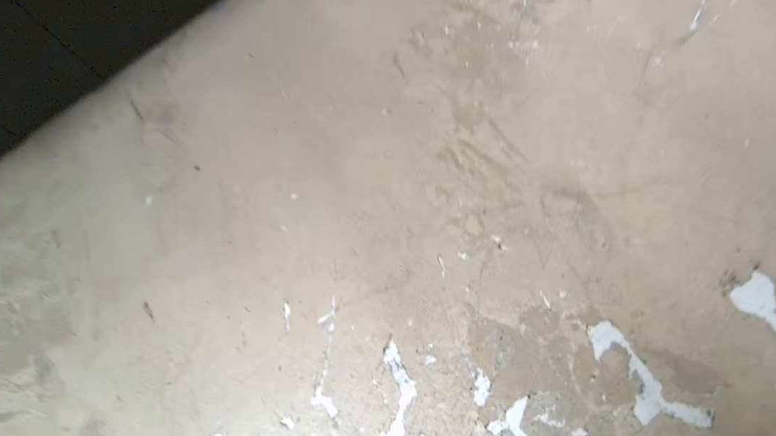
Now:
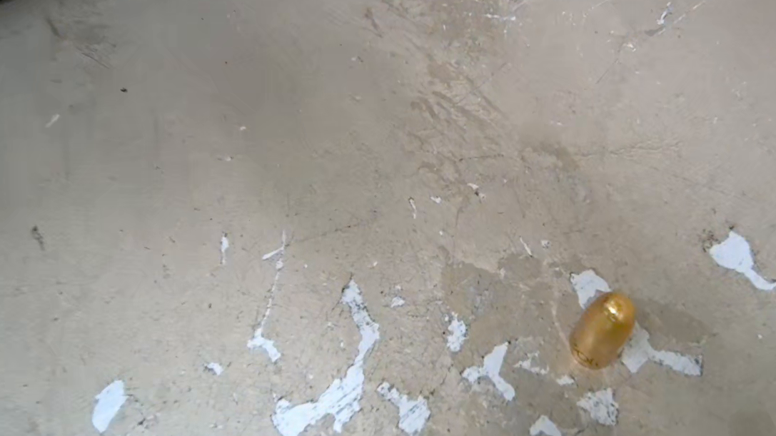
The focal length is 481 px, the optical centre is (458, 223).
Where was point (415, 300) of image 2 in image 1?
[445, 358]
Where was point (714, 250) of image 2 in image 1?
[735, 294]
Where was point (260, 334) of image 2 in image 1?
[320, 392]
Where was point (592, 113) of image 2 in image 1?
[615, 146]
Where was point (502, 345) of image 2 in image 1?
[523, 399]
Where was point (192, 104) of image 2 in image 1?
[251, 176]
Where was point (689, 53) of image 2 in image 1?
[724, 61]
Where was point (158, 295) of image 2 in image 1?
[240, 359]
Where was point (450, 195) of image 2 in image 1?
[475, 250]
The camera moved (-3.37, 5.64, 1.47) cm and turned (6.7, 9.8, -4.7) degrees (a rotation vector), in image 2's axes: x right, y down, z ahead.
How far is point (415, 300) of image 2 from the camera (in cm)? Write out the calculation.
In image 1: (445, 358)
Lens distortion: small, but non-square pixels can throw off triangulation
Depth ≈ 21.2 cm
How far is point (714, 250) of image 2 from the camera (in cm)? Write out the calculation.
In image 1: (735, 294)
Lens distortion: small
Without the rotation = (735, 294) rotated by (-6.7, -9.8, 4.7) degrees = (631, 363)
Parallax in y = 363 - 250 = 113 px
Pixels from centre = 363 - 223 = 140 px
Depth = (focal length · move down - pixels from centre · move ahead) / parallax = (481 · 5.64 - 140 · 1.47) / 113 = (2712.84 - 205.8) / 113 = 2507.04 / 113 = 22.2 cm
